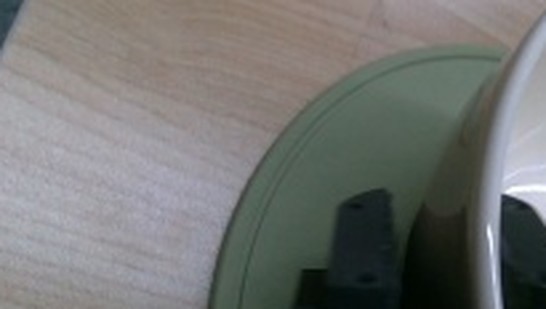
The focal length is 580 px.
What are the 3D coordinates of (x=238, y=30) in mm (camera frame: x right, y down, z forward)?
(-7, -29, 143)

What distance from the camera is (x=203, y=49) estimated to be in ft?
0.456

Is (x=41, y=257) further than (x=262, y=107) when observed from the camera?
No

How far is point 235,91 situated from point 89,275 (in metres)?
0.050

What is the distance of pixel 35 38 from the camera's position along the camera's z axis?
0.427 feet

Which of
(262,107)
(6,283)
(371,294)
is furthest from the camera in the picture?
(262,107)

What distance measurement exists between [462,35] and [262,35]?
2.29 inches

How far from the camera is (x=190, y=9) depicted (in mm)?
141

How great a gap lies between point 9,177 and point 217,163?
0.039 meters

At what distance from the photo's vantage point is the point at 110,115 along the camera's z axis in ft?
0.421

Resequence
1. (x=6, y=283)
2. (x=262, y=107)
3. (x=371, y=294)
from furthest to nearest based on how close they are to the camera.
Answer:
(x=262, y=107)
(x=6, y=283)
(x=371, y=294)

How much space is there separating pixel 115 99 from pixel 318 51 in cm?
4.9

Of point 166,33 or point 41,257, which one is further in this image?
point 166,33

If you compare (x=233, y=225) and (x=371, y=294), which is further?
(x=233, y=225)

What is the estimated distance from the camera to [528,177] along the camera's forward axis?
5.38 inches

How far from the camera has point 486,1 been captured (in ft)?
0.550

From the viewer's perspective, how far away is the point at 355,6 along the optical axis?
6.06 inches

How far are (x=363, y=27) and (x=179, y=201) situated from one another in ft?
0.217

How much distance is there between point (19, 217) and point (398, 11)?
0.103 metres

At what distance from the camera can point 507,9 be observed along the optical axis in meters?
0.169

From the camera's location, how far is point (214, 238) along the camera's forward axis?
4.92 inches

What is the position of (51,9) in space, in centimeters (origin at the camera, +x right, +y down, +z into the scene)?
(-4.5, -3.0, 13.3)

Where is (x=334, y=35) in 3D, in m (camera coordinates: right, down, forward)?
(0.016, -0.030, 0.149)
